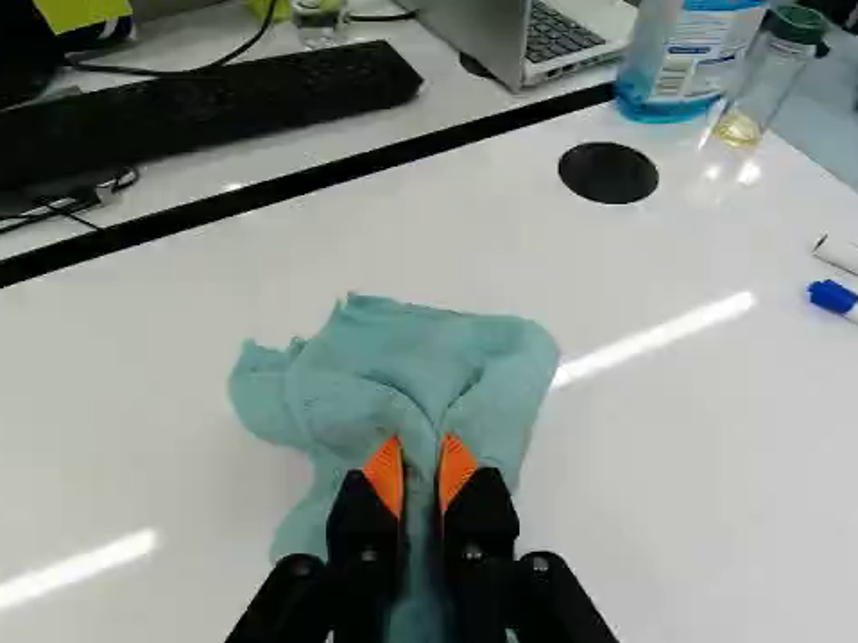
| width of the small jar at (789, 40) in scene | 1.7 inches |
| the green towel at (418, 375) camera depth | 7.3 inches |
